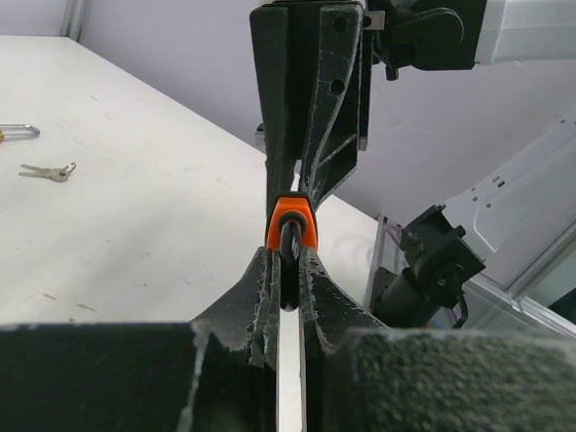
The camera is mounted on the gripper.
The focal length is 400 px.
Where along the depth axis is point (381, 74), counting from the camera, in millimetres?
Around 693 mm.
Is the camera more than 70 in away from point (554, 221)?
No.
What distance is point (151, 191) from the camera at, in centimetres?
Around 49.5 cm.
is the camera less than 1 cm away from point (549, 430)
No.
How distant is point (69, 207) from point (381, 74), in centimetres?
Around 53.5 cm.
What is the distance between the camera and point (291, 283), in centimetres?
Around 13.2 cm.
